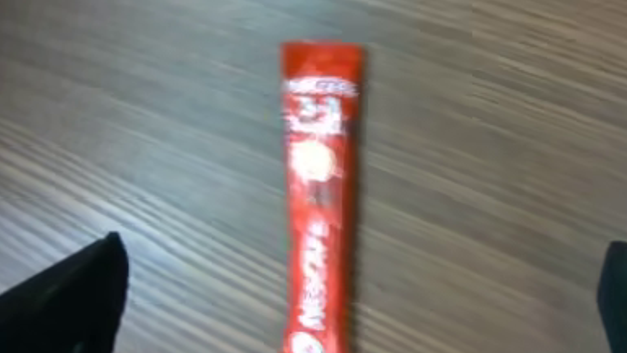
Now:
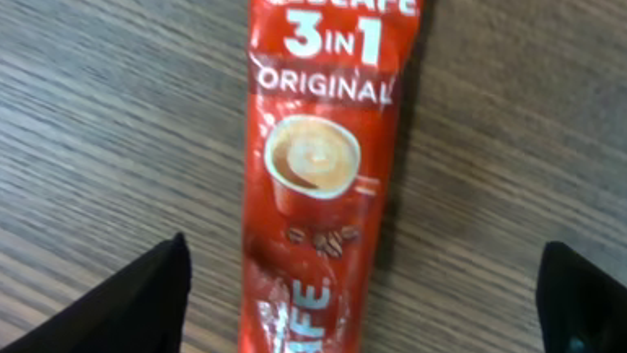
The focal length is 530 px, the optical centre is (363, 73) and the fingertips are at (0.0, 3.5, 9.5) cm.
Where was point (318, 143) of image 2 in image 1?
[316, 154]
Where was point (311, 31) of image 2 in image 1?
[310, 105]
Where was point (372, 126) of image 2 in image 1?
[340, 145]
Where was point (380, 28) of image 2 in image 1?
[338, 101]
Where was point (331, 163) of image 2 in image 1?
[323, 163]
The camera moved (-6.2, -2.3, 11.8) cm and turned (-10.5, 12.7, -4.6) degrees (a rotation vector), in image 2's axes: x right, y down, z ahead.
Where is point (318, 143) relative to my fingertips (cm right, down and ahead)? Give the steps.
Match in image 1: (316, 154)
Lens distortion: small
Corrected for the turn = (316, 154) rotated by (10.5, -12.7, 4.6) degrees = (191, 48)
Parallax in x = 191 − 318 = -127 px
Pixels from centre = 191 − 363 = -172 px
Depth = (focal length × move right − pixels from centre × move ahead) / parallax = (530 × (-6.2) − (-172) × 11.8) / (-127) = (-3286 − (-2029.6)) / (-127) = -1256.4 / (-127) = 9.9 cm
Right of the camera = (x − centre x) × depth / focal length = (318 − 363) × 9.9 / 530 = -0.8 cm
Down from the camera = (y − centre y) × depth / focal length = (143 − 73) × 9.9 / 530 = 1.3 cm
From the fingertips = (right, down, depth) − fingertips = (-0.8, 1.3, 9.9) − (0.0, 3.5, 9.5) = (-0.8, -2.2, 0.4) cm
Is that point where the fingertips would close? maybe
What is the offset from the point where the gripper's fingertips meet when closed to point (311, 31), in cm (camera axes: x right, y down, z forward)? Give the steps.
Match in image 1: (310, 105)
Lens distortion: small
Corrected for the turn = (310, 105) rotated by (10.5, -12.7, 4.6) degrees = (187, -3)
Parallax in x = 187 − 311 = -124 px
Pixels from centre = 187 − 363 = -176 px
Depth = (focal length × move right − pixels from centre × move ahead) / parallax = (530 × (-6.2) − (-176) × 11.8) / (-124) = (-3286 − (-2076.8)) / (-124) = -1209.2 / (-124) = 9.8 cm
Right of the camera = (x − centre x) × depth / focal length = (311 − 363) × 9.8 / 530 = -1.0 cm
Down from the camera = (y − centre y) × depth / focal length = (31 − 73) × 9.8 / 530 = -0.8 cm
From the fingertips = (right, down, depth) − fingertips = (-1.0, -0.8, 9.8) − (0.0, 3.5, 9.5) = (-1.0, -4.3, 0.3) cm
Is that point where the fingertips would close? no
